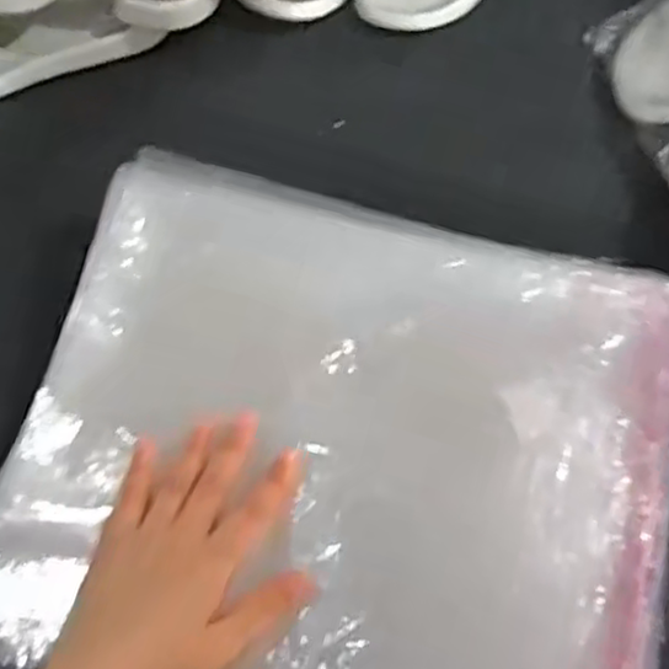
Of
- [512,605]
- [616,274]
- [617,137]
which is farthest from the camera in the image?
[617,137]

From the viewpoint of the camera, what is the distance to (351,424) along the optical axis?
0.528m

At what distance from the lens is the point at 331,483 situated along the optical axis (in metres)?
0.520

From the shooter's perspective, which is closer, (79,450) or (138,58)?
(79,450)

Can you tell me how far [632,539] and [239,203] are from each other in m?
0.322

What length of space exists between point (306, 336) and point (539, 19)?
35.4 cm

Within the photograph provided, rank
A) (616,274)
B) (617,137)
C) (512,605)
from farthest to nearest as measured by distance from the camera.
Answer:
(617,137) > (616,274) > (512,605)

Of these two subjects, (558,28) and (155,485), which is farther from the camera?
(558,28)

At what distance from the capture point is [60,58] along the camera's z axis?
2.229ft

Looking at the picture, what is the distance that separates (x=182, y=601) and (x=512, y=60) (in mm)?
482

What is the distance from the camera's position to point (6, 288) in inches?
33.30

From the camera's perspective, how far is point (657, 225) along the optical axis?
0.605m

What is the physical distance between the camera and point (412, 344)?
0.533 m

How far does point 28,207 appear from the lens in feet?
2.544

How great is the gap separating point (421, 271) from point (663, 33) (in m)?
0.294

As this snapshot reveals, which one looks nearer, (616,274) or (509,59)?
(616,274)

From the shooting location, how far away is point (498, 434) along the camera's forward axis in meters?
0.500

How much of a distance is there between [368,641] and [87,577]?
16.8 centimetres

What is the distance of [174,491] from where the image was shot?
1.723 feet

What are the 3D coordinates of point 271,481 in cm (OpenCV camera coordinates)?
(-3.7, 8.6, 52.0)

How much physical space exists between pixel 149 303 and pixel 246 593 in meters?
0.189

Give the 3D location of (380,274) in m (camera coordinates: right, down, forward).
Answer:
(0.032, -0.042, 0.548)

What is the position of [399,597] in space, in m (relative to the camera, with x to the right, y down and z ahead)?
(0.038, 0.145, 0.487)
